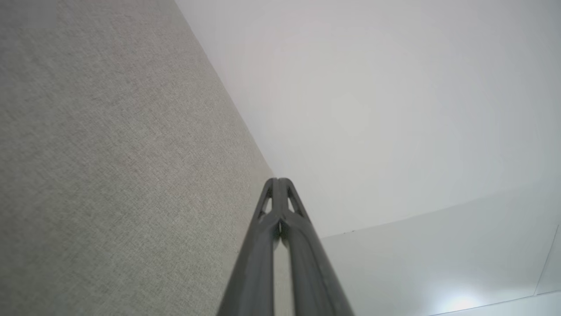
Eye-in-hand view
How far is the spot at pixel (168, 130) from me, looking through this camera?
Approximately 22.3 centimeters.
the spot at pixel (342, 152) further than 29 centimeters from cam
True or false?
True.
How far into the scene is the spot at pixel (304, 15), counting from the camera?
Approximately 49.3 centimeters.
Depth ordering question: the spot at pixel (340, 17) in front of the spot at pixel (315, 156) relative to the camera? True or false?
True.
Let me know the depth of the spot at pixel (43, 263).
Approximately 11.1 centimeters.
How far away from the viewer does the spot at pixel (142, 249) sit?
Approximately 16.1 centimeters.
